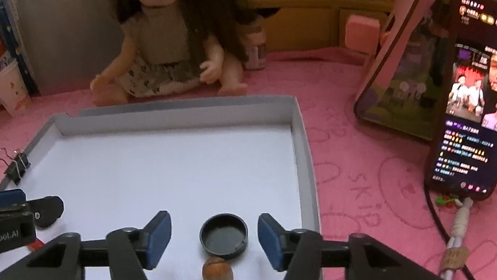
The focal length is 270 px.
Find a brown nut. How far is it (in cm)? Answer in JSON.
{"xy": [217, 274], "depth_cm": 15.8}
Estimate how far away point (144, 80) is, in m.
0.366
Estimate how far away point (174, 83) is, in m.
0.345
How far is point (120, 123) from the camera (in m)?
0.299
